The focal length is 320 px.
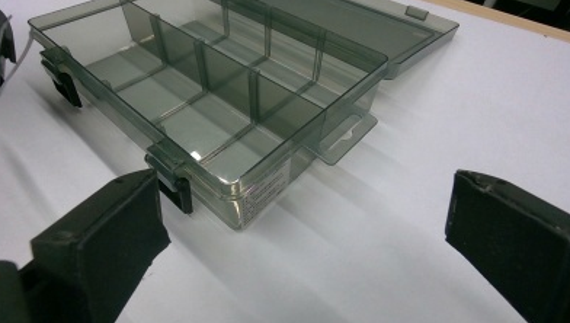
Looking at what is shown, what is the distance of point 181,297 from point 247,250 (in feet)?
0.114

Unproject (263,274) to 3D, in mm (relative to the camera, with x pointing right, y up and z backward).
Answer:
(-10, -51, -142)

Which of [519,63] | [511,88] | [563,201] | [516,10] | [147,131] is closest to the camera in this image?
[147,131]

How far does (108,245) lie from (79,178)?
0.431 ft

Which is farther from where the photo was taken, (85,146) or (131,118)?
(85,146)

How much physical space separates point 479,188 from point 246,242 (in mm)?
104

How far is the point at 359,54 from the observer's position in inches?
7.86

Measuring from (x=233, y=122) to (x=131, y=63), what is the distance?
4.28 inches

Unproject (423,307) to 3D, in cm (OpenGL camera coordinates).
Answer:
(6.0, -6.3, -13.6)

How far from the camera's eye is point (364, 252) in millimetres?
151

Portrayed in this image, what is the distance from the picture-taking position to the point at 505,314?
0.136m

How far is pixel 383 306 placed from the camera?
136 mm

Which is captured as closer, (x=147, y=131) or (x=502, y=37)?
(x=147, y=131)

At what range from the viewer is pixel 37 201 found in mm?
161

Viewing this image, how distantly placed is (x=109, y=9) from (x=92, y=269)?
23.9 cm

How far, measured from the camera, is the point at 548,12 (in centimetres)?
128.7

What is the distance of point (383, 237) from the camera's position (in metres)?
0.157

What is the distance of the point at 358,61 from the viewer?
0.203 meters

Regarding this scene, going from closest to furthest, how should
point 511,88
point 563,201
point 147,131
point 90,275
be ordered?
1. point 90,275
2. point 147,131
3. point 563,201
4. point 511,88

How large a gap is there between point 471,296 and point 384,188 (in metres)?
0.064

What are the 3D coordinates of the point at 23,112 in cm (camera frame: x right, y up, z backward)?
(-17.3, 3.2, -20.4)

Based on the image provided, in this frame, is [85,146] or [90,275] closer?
[90,275]

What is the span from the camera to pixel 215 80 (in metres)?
0.208
